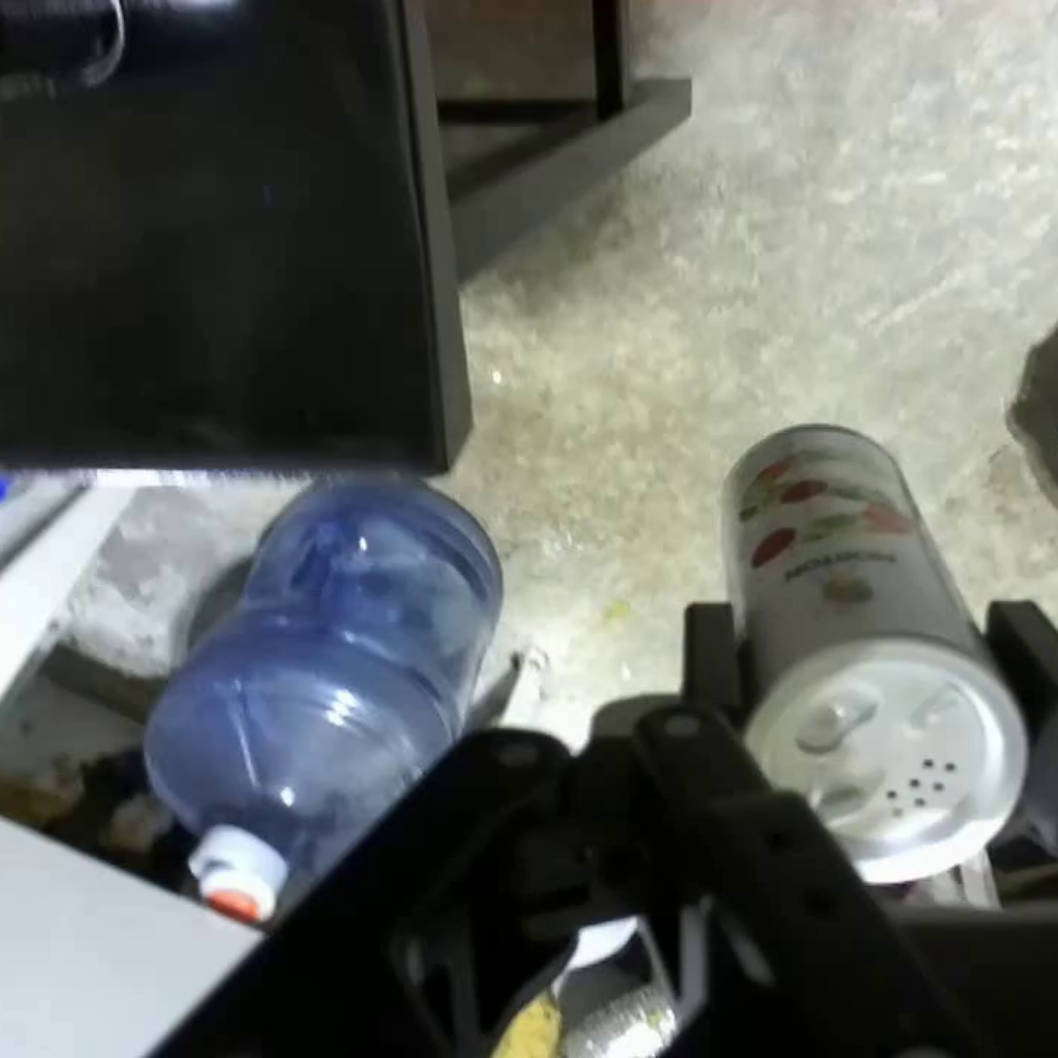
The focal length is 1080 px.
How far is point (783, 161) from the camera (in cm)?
102.8
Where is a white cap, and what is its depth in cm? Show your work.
Pixel: (240, 871)
Opposite edges: (192, 853), (279, 890)
Span in the image = sqrt((279 - 192)**2 + (890 - 853)**2) = 95 px
Actual span ~ 7.8 cm
Depth = focal length * actual span / span in the image = 1080 * 7.8 / 95 = 88.7 cm
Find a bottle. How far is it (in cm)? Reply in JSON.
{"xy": [319, 694], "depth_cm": 98.4}
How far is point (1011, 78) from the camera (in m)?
0.976
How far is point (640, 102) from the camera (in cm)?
84.8
